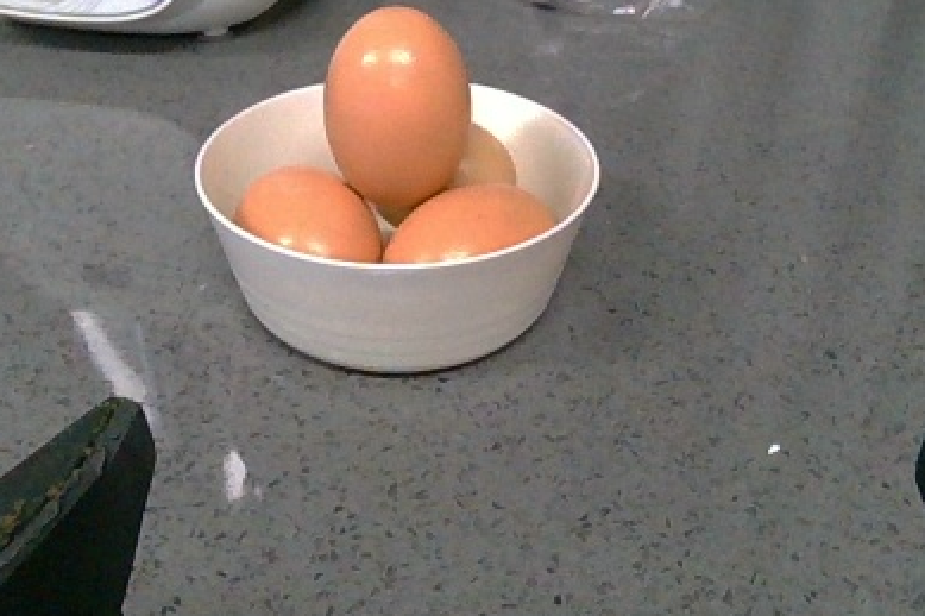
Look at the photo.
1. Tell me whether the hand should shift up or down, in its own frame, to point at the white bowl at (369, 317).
down
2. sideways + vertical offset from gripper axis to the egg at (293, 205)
51 mm left, 63 mm down
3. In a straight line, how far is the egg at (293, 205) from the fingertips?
179 mm
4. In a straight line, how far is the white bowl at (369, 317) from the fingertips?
150 mm
